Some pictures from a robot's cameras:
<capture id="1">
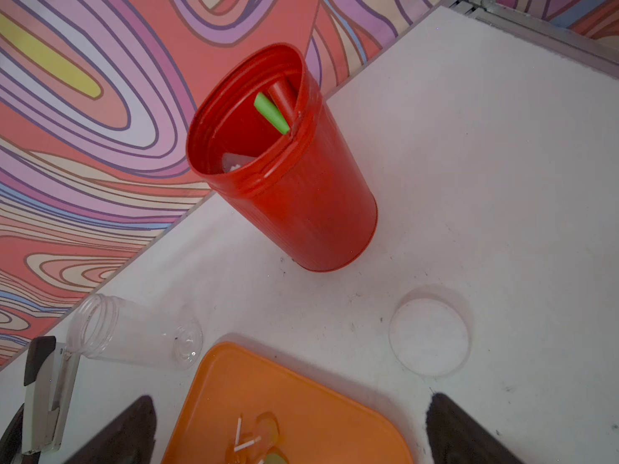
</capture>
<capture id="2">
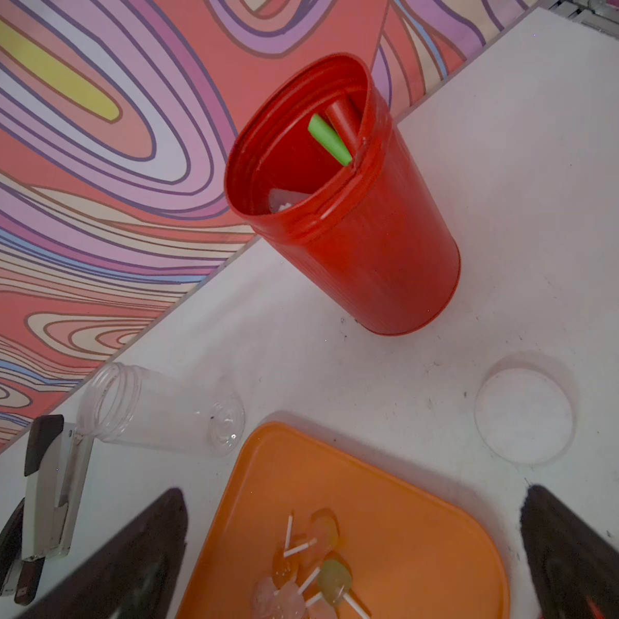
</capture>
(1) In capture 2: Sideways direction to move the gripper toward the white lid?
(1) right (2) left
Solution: (1)
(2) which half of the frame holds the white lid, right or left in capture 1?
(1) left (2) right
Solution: (2)
